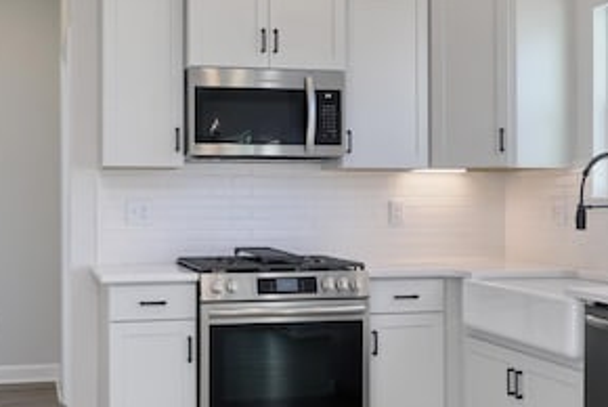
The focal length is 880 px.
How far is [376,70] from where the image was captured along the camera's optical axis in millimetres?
4341

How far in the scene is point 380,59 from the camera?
14.3 ft

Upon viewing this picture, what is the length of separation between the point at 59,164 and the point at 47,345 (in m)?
1.23

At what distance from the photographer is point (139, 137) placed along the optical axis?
3.96m

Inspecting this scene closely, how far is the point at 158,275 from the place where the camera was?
12.2 ft

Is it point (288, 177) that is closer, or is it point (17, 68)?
point (288, 177)

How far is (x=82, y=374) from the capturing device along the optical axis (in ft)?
13.7

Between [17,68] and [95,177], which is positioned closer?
[95,177]

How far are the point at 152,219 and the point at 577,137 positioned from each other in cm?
208

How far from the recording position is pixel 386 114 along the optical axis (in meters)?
4.36

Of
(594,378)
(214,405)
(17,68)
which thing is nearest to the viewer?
(594,378)

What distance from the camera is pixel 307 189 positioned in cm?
454

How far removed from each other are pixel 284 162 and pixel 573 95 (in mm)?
1423

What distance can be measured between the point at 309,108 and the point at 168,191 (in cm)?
81

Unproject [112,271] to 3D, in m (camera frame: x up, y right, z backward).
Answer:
(-0.31, -0.86, -3.87)

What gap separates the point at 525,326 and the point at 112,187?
1988mm

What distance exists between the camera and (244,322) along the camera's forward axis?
3.76 metres

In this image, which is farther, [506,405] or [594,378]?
[506,405]

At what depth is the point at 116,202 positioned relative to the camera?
4.21 metres

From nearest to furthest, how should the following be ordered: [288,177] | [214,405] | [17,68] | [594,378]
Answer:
[594,378] < [214,405] < [288,177] < [17,68]

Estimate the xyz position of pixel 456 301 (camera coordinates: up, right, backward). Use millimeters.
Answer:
(-449, 693, -4137)

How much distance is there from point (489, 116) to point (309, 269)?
118 cm

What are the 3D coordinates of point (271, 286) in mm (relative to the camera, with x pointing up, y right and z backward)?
(-358, -145, -3801)
